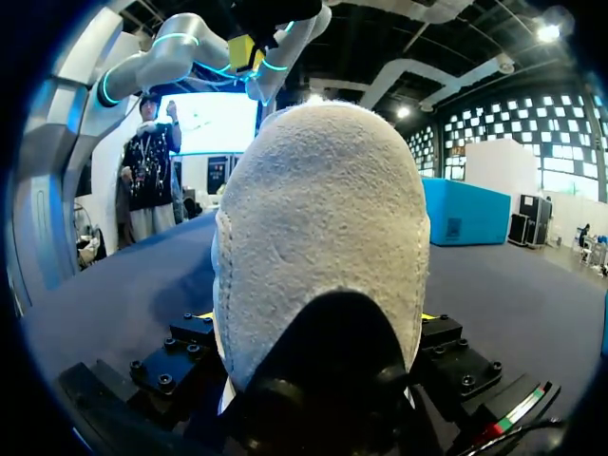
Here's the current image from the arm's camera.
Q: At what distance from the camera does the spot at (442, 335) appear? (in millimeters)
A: 67 millimeters, roughly.
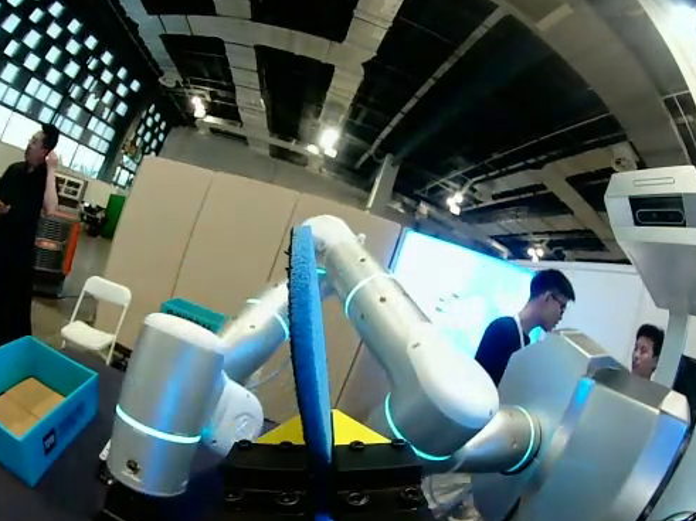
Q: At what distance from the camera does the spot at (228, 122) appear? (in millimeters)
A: 6587 millimeters, roughly.
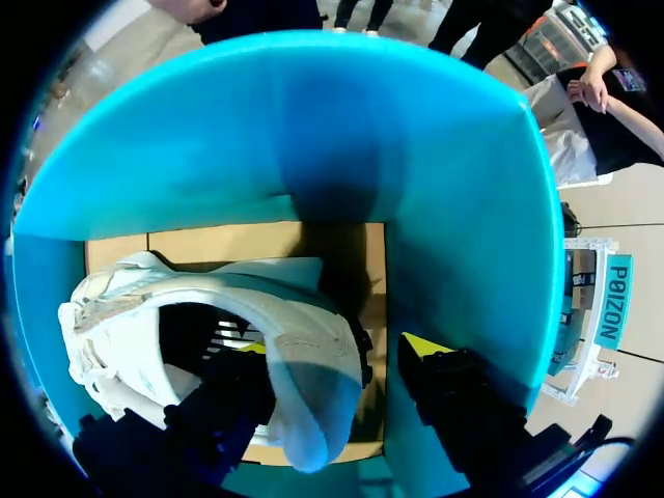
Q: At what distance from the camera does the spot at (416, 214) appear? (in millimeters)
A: 116 millimeters, roughly.
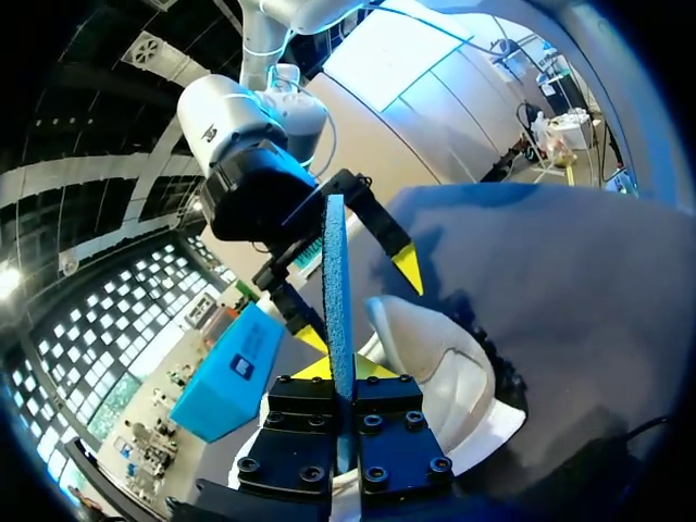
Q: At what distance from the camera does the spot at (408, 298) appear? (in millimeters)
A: 318 millimeters, roughly.
